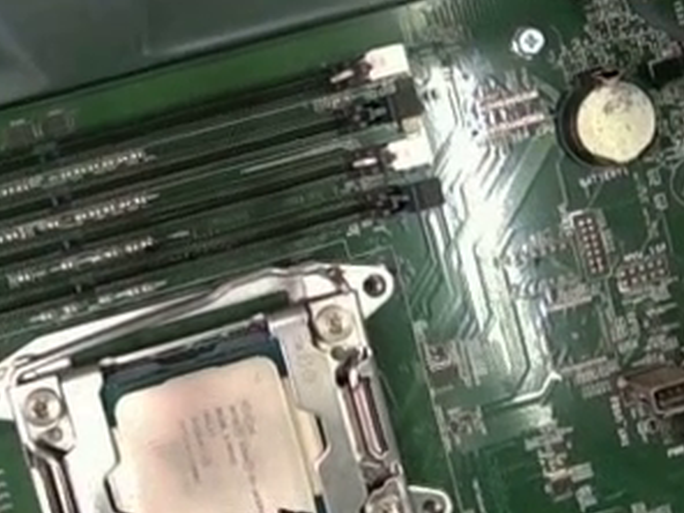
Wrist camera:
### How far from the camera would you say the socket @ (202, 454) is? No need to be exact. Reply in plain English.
Somewhere near 21 cm.

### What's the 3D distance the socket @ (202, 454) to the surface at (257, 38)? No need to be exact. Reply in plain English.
About 10 cm.

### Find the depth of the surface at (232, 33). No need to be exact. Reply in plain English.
19 cm or so.

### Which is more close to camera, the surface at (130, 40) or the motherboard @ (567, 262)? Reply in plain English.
The closer one is the surface at (130, 40).

